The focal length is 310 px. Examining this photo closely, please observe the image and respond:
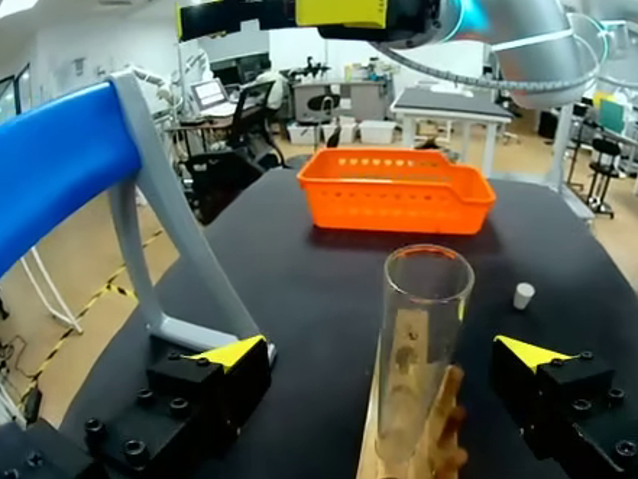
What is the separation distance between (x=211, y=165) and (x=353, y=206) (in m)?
1.404

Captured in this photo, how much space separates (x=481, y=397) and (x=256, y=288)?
28.2 centimetres

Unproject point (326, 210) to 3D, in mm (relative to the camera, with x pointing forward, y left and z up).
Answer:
(465, -11, 44)

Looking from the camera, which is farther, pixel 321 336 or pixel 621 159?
pixel 621 159

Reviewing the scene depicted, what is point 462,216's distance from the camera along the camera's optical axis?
0.412m

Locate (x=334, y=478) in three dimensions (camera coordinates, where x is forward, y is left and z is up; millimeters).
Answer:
(183, -2, -182)

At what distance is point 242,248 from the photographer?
0.462 m

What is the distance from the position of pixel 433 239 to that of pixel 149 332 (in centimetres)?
41.0

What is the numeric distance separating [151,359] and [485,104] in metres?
2.201

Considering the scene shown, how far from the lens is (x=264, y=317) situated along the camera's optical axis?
0.339m

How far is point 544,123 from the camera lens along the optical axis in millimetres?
3786

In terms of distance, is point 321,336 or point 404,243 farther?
point 404,243

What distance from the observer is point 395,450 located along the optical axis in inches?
4.66

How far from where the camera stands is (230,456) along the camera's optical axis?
0.665ft

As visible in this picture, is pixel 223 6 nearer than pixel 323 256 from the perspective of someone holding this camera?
Yes

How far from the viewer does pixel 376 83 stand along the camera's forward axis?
10.819ft

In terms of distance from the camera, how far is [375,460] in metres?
0.126
